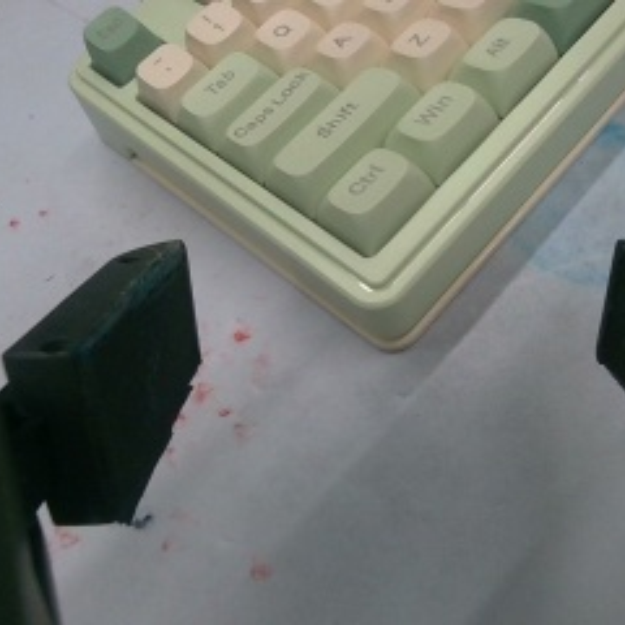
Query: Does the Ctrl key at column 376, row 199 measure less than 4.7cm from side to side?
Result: Yes.
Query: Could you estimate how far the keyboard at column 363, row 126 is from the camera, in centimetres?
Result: Roughly 13.1cm from the viewpoint.
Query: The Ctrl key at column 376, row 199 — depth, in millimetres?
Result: Approximately 121mm.
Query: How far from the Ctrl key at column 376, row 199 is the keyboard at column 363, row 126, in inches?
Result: It comes to 0.9in.
